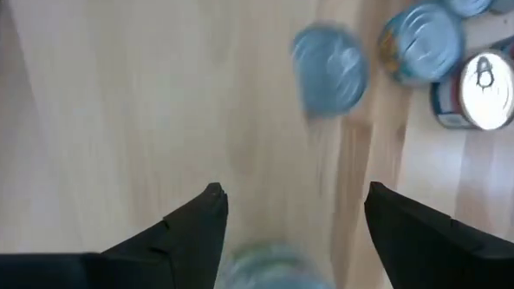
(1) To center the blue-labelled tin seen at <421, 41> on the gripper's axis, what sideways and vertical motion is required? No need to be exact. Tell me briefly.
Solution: Approximately 0.15 metres to the right and 0.06 metres up.
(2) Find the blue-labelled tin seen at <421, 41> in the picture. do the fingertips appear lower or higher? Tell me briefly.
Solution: The fingertips are lower in the picture.
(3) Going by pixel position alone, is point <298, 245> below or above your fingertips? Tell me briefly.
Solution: Point <298, 245> appears below the fingertips in the photo.
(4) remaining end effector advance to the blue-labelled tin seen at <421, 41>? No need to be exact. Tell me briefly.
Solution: 0.21 metres in the pointing direction.
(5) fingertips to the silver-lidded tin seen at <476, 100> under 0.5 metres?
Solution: yes
